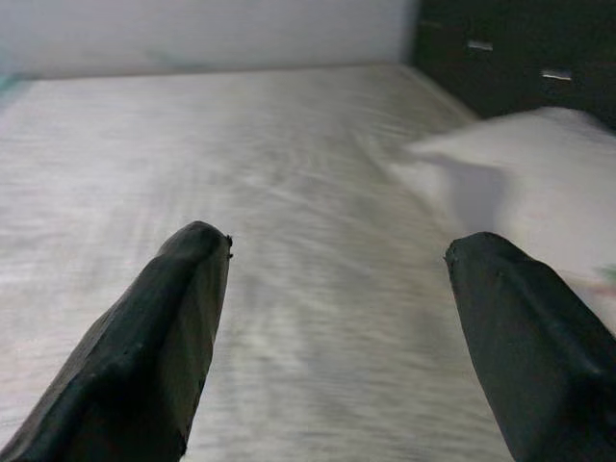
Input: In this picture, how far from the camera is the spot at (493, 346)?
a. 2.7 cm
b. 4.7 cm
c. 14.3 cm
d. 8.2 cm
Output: d. 8.2 cm
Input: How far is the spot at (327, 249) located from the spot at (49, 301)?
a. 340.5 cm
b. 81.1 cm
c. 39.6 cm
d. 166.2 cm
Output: c. 39.6 cm
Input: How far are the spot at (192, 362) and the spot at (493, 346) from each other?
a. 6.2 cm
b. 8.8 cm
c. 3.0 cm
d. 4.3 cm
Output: a. 6.2 cm
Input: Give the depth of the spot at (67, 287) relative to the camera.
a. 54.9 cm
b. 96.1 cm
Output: a. 54.9 cm
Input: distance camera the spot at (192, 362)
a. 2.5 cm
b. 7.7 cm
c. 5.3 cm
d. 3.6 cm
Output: b. 7.7 cm
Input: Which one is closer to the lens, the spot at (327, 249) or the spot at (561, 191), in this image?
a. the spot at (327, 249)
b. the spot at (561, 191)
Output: b. the spot at (561, 191)
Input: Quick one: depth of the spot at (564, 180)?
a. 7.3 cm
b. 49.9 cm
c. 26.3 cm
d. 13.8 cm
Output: b. 49.9 cm
